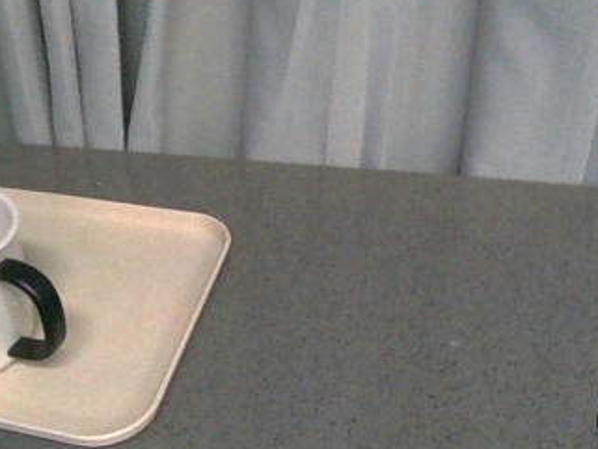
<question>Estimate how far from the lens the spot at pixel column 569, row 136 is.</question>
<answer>~617 mm</answer>
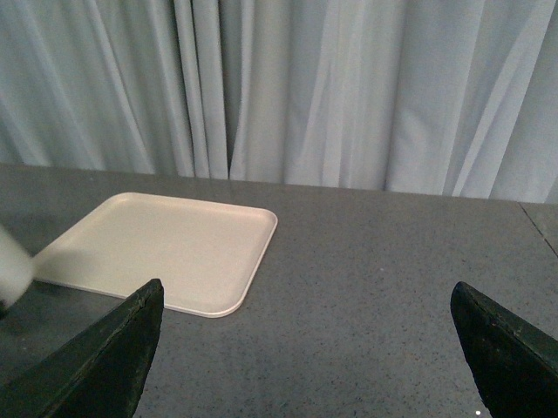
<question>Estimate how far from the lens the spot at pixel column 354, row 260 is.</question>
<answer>~484 mm</answer>
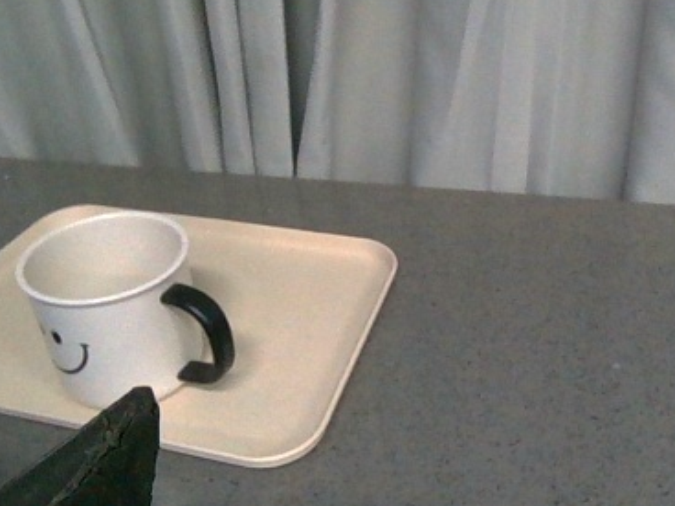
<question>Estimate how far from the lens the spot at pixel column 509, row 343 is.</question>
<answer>~482 mm</answer>
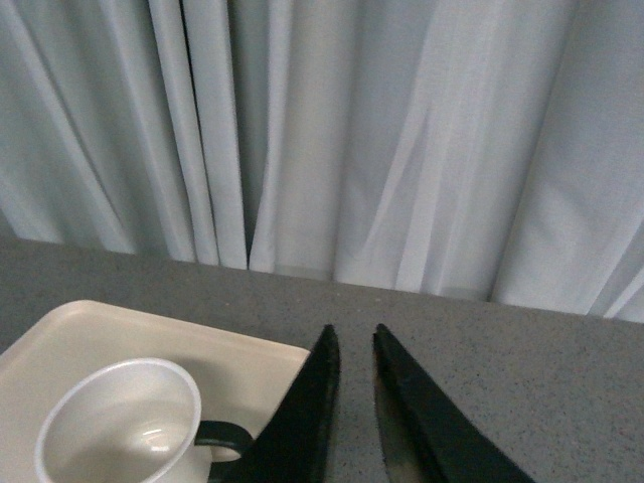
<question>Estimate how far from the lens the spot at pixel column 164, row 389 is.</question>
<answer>~294 mm</answer>
